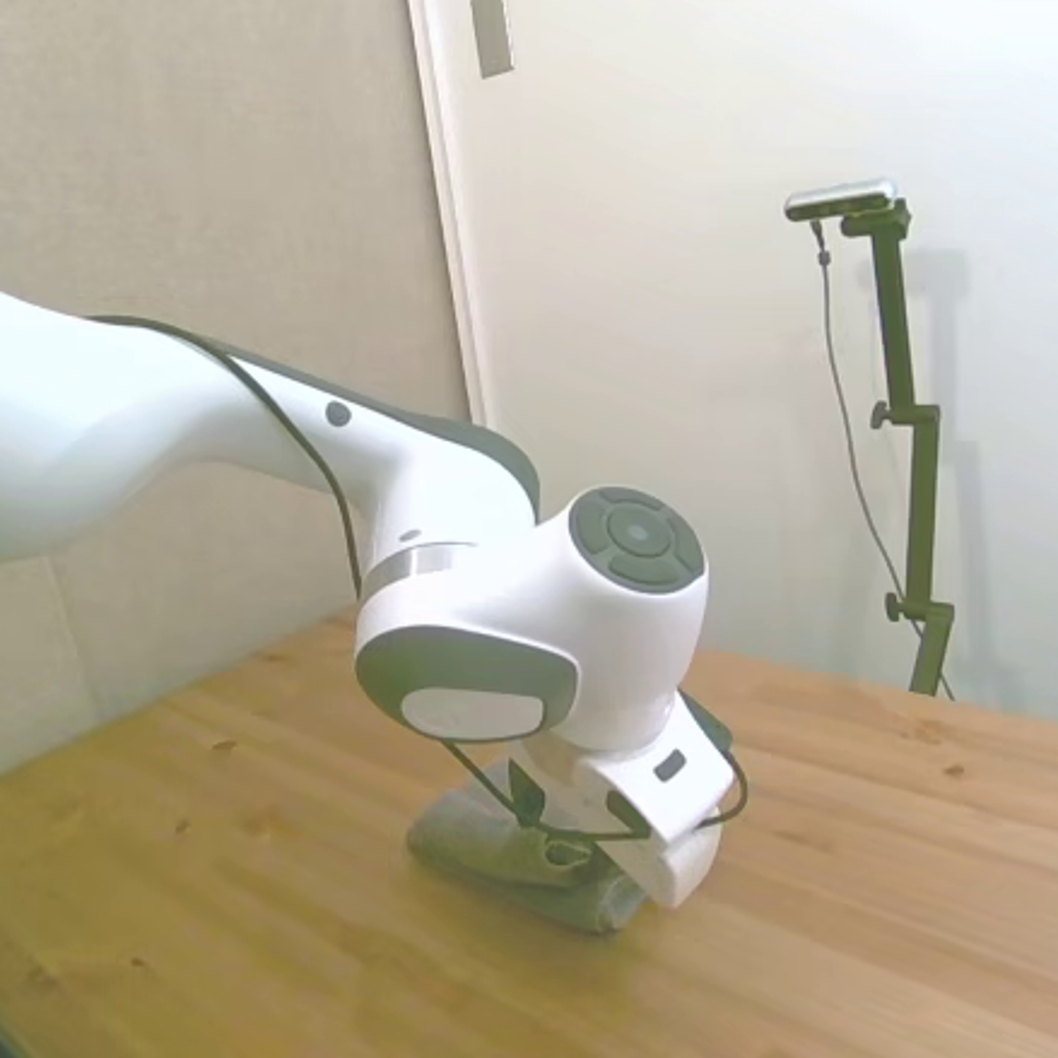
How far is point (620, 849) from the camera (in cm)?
58.2
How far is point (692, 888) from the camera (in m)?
0.555
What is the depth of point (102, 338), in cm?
40.4
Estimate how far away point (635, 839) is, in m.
0.564
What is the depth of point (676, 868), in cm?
53.0
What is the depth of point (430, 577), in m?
0.461
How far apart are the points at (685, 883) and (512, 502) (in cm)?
23.9
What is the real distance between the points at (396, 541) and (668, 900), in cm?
27.5
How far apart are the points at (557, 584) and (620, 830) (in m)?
0.211
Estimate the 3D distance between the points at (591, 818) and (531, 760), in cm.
5.4
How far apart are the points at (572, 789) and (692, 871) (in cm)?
9.1
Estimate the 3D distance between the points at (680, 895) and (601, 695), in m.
0.157
